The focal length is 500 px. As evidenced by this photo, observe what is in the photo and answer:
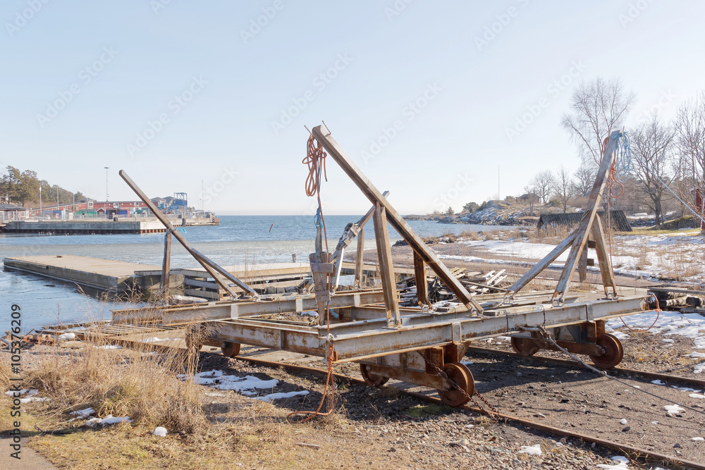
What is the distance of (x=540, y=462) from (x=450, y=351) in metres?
1.69

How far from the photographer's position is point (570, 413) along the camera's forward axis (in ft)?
18.5

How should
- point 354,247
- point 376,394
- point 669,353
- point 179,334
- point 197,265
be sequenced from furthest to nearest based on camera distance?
point 354,247 > point 197,265 > point 179,334 > point 669,353 > point 376,394

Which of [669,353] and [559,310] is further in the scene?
[669,353]

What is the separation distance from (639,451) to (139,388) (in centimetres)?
484

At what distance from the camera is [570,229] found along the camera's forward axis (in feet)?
104

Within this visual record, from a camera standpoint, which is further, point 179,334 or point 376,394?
point 179,334

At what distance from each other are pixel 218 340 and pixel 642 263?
16.9 metres

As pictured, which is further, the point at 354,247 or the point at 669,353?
the point at 354,247

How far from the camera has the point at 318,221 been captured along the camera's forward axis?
17.6 feet

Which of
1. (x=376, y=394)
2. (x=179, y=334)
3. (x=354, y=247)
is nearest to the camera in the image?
(x=376, y=394)

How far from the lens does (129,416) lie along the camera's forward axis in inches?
196

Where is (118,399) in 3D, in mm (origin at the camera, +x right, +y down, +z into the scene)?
(-2442, 1711, 5207)

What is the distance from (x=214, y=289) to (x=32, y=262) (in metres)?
15.7

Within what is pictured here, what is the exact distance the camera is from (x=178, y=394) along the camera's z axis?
16.6 feet

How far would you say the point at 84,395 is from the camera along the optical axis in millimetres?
5348

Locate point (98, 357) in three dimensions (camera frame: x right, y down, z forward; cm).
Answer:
(-285, 137, 560)

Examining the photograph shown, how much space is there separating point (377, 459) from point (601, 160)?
19.7ft

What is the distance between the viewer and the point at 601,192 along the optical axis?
24.3ft

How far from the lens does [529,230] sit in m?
43.5

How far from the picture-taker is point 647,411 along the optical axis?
564cm

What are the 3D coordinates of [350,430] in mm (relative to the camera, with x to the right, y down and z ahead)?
(-25, 1985, 5062)

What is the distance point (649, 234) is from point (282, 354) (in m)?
30.6
